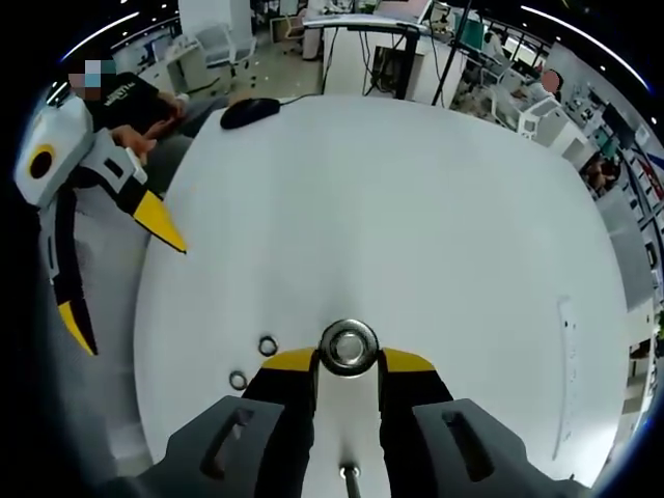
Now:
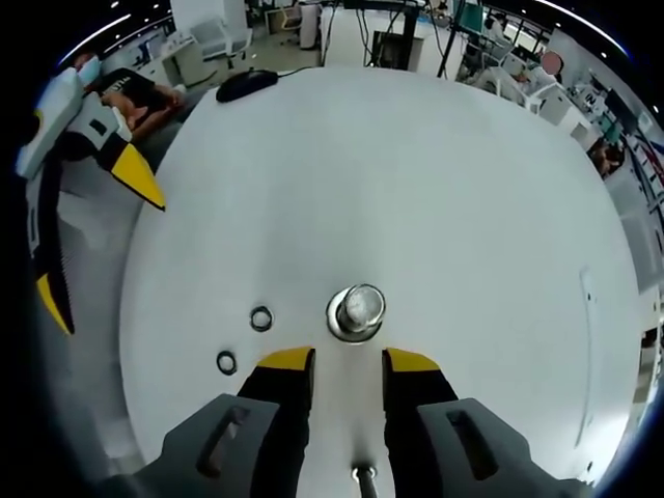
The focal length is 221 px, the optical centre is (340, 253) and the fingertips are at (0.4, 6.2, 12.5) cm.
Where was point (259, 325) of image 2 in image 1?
[266, 352]
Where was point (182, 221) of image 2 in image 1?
[193, 253]
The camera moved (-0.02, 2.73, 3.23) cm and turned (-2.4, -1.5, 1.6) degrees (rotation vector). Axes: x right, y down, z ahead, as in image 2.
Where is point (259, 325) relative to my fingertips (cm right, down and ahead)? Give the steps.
Same point in image 1: (266, 352)
Lens distortion: too large to triangulate
Depth by eye ≈ 14.5 cm
Right of the camera ≈ -5.8 cm
Down from the camera ≈ 5.2 cm
From the fingertips = (right, down, depth) − fingertips = (-5.8, 5.2, 14.5) − (0.4, 6.2, 12.5) = (-6.2, -1.0, 2.0) cm
If I closed now, would that point be between the fingertips? no
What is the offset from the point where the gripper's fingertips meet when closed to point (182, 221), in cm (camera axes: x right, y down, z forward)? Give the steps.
Same point in image 1: (193, 253)
Lens distortion: too large to triangulate
Depth by eye ≈ 17.7 cm
Right of the camera ≈ -15.8 cm
Down from the camera ≈ -3.2 cm
From the fingertips = (right, down, depth) − fingertips = (-15.8, -3.2, 17.7) − (0.4, 6.2, 12.5) = (-16.2, -9.4, 5.2) cm
If I closed now, would that point be between the fingertips? no
